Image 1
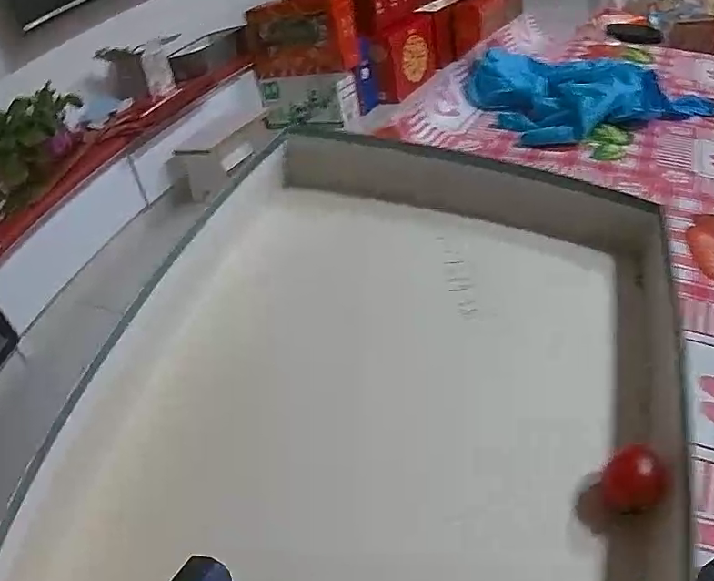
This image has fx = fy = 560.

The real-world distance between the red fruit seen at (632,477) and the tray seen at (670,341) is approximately 6.2 cm.
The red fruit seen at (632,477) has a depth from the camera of 16.1 cm.
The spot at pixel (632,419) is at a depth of 19.8 cm.
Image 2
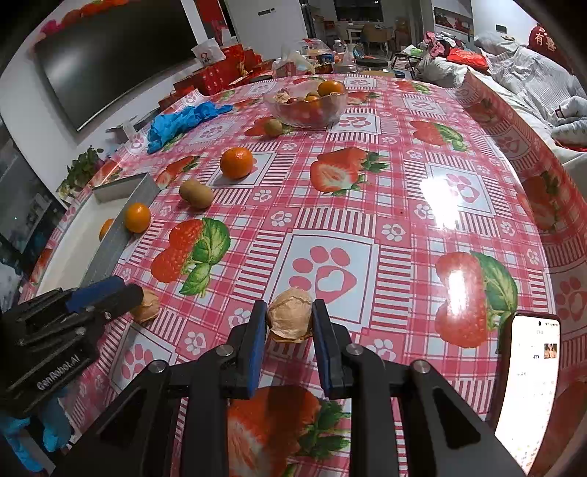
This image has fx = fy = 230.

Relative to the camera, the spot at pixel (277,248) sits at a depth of 18.1 cm.
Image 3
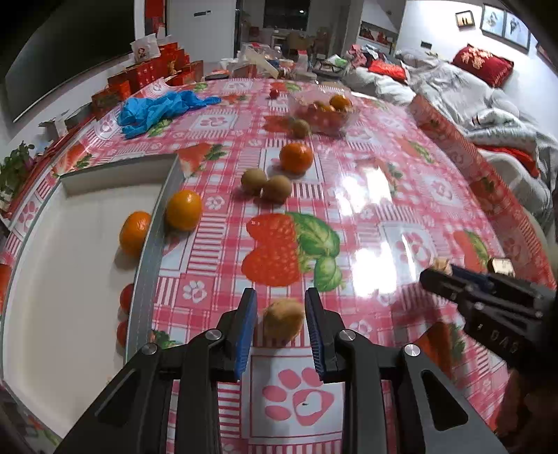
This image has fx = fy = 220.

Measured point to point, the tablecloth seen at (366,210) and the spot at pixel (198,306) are 19.0 cm apart.
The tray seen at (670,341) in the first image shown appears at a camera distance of 19.3 cm.
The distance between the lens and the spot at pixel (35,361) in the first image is 126.5 cm.
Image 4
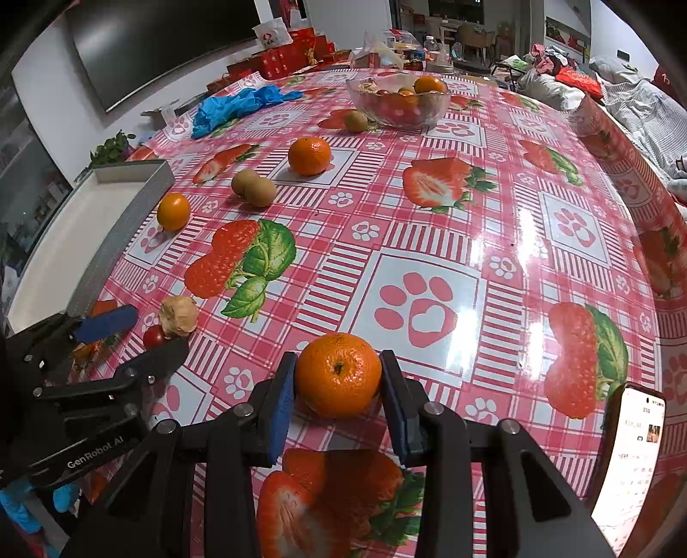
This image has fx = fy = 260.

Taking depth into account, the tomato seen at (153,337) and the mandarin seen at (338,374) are 12.7 cm apart.
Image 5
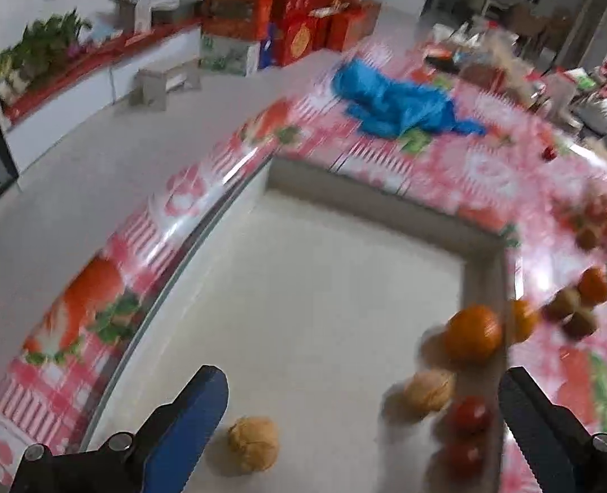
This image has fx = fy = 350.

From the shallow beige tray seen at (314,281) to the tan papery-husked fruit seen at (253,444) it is 12.3 cm.
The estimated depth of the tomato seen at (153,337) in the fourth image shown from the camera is 14.0 cm.
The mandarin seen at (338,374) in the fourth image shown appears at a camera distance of 9.8 cm.
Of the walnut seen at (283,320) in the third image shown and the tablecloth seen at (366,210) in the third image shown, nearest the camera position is the walnut.
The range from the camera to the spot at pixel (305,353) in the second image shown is 13.0 cm.
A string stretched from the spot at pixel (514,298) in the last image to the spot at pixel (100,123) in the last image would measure 163.6 cm.
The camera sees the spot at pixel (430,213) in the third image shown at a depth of 23.5 cm.
